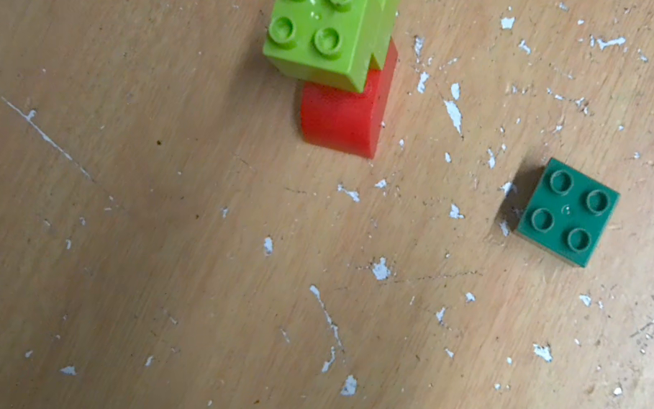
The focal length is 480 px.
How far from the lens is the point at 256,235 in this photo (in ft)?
0.768

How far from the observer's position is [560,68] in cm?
20.2

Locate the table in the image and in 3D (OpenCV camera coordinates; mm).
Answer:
(33, 243), at (-131, 18, 264)

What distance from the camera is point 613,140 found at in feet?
0.631

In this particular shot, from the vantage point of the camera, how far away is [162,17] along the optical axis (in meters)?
0.257

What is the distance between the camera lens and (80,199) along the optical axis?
0.852 ft

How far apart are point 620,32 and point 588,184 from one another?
0.072 metres

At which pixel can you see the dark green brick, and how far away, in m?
(567, 212), 0.178 m

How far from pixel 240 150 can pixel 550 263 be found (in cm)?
14.9

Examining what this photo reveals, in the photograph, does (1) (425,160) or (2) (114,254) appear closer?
(1) (425,160)

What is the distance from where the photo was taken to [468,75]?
213 millimetres

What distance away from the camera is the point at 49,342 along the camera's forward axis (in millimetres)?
257

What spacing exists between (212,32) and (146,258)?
0.103 meters

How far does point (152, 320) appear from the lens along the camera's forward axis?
244 millimetres

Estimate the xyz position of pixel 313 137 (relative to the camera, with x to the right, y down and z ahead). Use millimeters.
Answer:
(-3, -27, 221)

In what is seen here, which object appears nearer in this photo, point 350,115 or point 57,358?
point 350,115

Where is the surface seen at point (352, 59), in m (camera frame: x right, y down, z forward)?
(0.011, -0.046, 0.169)

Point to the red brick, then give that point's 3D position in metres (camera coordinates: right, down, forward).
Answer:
(342,115), at (0.009, -0.034, 0.208)

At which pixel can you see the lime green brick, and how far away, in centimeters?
(324, 18), 17.2 centimeters

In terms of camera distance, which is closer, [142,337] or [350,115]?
[350,115]

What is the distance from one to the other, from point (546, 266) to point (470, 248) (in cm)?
3.4
